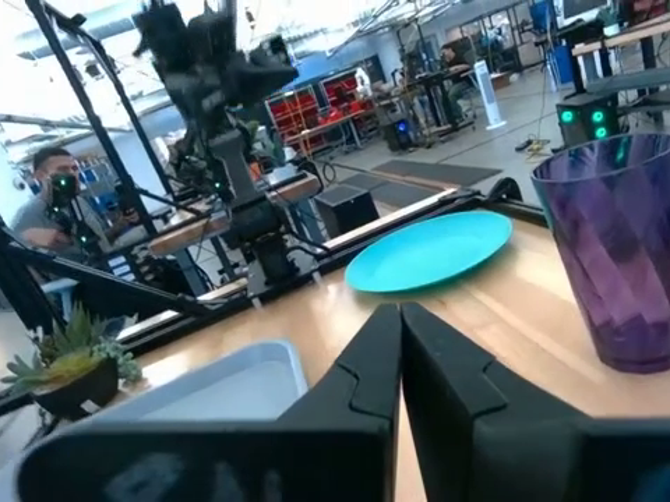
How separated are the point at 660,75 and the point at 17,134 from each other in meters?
5.645

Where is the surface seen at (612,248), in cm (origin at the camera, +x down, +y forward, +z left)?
(-0.1, 28.0, -18.0)

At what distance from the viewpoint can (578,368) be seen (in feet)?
1.130

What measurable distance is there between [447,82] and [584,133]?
267.4 centimetres

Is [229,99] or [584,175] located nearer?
[584,175]

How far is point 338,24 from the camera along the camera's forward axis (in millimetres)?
5370

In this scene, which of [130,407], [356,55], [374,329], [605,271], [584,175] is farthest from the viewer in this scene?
[356,55]

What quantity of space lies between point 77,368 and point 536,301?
58.0 cm

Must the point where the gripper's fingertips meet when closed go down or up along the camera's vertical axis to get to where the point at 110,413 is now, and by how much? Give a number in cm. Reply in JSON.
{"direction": "down", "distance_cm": 18.0}

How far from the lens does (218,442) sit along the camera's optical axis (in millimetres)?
34

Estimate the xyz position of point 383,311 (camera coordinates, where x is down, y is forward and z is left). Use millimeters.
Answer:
(14, 100, -11)

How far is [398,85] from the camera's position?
19.124ft

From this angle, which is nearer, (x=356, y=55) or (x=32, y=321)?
(x=32, y=321)

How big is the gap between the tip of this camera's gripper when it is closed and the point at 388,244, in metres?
0.644

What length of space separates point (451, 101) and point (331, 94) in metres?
1.585

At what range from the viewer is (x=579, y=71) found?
376.1 centimetres

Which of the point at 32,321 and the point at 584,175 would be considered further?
the point at 32,321

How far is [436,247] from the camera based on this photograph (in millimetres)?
697

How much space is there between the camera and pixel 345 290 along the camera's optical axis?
2.253ft

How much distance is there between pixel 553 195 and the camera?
11.39 inches

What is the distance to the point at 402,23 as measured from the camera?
5.599 metres

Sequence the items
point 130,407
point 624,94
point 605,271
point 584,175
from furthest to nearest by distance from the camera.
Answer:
point 624,94, point 130,407, point 584,175, point 605,271

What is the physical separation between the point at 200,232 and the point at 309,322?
61.22 inches

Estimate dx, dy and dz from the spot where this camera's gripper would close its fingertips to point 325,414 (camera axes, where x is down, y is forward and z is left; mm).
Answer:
(3, -50, 18)

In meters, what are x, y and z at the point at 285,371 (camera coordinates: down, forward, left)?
(0.139, 0.520, 0.056)

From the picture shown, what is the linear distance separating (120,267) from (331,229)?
1.297 m

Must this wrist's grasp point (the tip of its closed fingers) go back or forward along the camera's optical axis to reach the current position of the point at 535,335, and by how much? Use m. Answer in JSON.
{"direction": "forward", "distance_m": 0.296}
